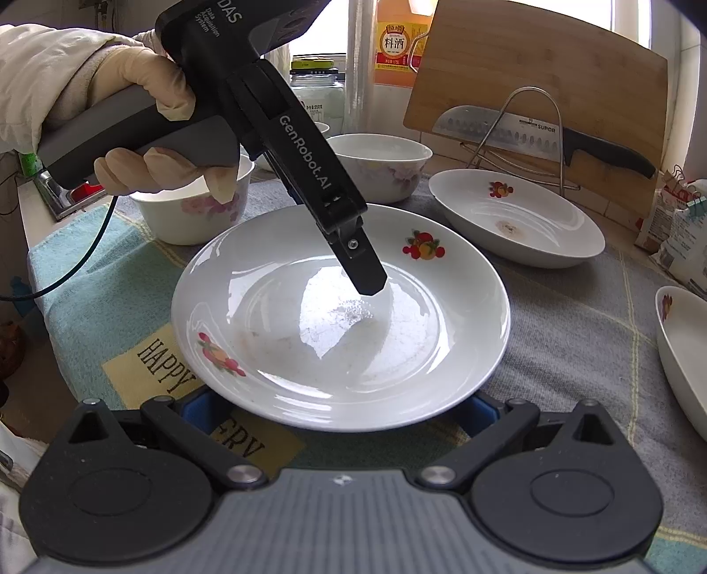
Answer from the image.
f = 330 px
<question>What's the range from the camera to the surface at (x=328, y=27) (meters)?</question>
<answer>0.596m</answer>
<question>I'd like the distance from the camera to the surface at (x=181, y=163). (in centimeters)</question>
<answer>14.6cm</answer>
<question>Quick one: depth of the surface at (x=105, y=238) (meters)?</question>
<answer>0.270m</answer>
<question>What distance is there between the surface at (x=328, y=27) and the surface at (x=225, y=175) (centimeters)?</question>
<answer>74.8cm</answer>
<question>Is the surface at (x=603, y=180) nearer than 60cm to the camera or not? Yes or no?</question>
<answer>yes</answer>
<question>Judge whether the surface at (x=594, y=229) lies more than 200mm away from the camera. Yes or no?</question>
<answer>yes</answer>
